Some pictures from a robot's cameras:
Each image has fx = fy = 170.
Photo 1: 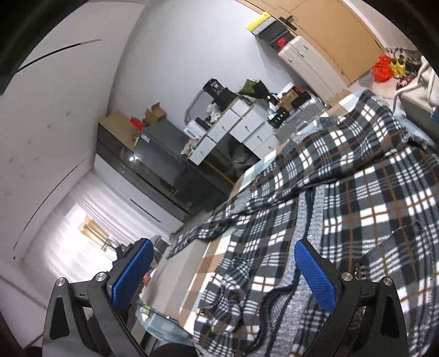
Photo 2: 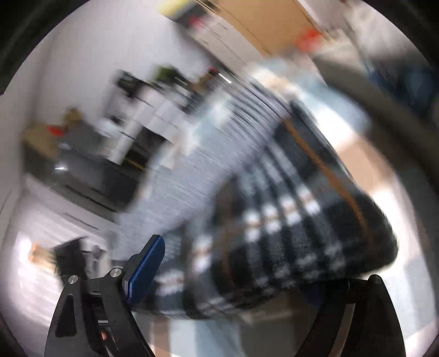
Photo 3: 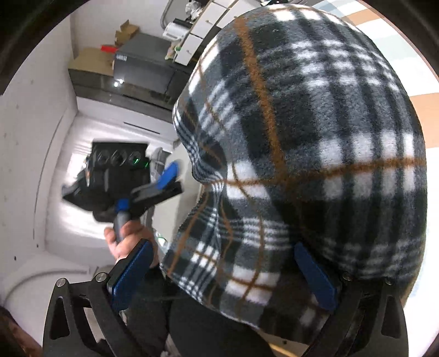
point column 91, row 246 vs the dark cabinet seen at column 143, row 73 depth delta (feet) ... 1.9
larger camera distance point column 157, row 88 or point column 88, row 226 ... point column 88, row 226
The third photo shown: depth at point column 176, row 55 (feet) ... 4.0
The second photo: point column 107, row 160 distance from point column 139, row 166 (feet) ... 1.4
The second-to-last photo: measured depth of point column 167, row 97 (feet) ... 4.2
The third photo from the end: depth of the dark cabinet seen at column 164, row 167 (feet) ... 7.0
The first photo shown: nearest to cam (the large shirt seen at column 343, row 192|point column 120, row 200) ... large shirt seen at column 343, row 192
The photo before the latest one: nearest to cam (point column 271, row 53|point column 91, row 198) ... point column 271, row 53
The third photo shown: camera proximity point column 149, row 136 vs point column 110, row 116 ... point column 110, row 116
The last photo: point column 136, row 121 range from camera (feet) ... 8.0
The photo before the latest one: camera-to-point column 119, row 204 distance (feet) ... 6.9
